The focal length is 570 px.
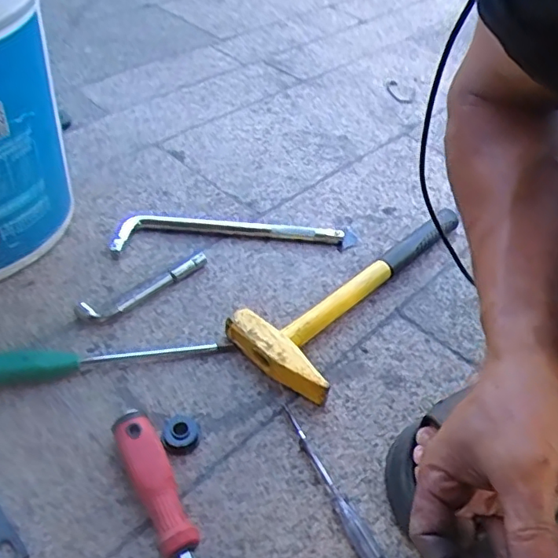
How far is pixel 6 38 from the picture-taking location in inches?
17.92

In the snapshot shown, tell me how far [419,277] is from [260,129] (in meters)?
0.327

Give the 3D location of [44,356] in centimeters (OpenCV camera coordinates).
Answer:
(-20.2, 6.7, 49.0)

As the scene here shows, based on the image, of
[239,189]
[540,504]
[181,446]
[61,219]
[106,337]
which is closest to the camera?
[540,504]

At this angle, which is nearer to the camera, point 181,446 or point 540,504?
point 540,504

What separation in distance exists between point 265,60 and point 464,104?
2.060 feet

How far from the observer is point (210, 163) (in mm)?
733

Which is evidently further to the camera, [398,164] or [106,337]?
[398,164]

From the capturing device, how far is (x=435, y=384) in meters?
0.516

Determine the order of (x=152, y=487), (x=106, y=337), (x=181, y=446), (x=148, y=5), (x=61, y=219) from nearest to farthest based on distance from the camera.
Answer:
(x=152, y=487) → (x=181, y=446) → (x=106, y=337) → (x=61, y=219) → (x=148, y=5)

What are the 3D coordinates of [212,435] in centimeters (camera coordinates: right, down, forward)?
(-5.5, 13.0, 46.9)

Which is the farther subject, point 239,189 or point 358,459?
point 239,189

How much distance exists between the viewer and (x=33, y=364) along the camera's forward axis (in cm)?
48.1

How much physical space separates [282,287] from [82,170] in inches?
12.06

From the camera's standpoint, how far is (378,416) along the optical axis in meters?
0.488

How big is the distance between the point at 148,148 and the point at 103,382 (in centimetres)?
35.9

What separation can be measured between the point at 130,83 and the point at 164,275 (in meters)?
0.414

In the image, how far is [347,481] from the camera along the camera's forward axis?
17.55 inches

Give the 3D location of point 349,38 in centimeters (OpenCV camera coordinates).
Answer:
(12.8, -43.9, 103.4)

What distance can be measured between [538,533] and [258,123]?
25.81 inches

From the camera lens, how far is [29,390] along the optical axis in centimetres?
48.0

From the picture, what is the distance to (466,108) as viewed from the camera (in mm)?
388

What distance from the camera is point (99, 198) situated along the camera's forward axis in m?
0.672
